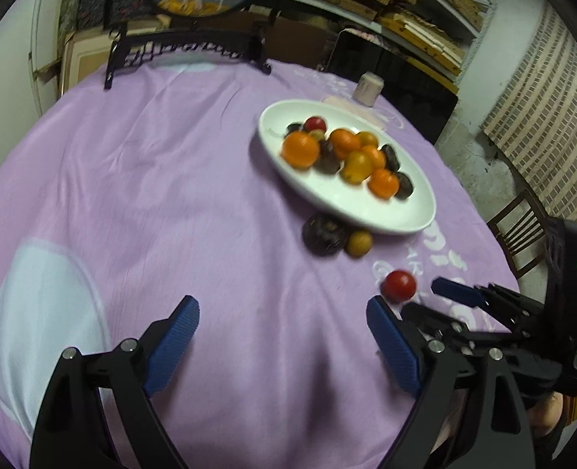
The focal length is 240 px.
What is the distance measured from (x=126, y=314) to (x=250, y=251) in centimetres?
10.6

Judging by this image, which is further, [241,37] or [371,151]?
[241,37]

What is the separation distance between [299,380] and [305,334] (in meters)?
0.034

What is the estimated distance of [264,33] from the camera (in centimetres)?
43.3

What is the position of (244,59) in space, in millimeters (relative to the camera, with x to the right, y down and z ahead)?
(-113, -463, 488)

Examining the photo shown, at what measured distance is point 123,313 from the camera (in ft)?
0.395

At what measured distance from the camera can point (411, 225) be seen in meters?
0.241

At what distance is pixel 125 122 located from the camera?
230 millimetres

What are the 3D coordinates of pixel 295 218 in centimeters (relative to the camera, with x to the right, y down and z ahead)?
(0.7, -1.5, 22.0)

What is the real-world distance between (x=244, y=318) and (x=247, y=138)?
21.8 centimetres

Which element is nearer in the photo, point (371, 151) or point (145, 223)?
point (145, 223)

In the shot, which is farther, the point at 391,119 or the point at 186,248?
the point at 391,119

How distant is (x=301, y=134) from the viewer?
0.236 meters

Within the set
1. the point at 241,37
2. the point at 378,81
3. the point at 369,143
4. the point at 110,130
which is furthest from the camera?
the point at 378,81

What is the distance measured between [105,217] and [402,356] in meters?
0.219

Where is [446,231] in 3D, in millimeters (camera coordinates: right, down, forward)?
(244, -5, 305)

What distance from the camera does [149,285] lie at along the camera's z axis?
0.452 ft

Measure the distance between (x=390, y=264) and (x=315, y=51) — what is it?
1255mm

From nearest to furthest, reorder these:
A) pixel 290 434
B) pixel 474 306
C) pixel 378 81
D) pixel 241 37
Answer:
pixel 290 434 < pixel 474 306 < pixel 241 37 < pixel 378 81

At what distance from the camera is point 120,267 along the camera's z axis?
135 millimetres

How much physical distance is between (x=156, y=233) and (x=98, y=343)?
3.74 inches

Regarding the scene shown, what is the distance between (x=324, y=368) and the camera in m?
0.145

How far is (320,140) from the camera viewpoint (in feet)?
0.838
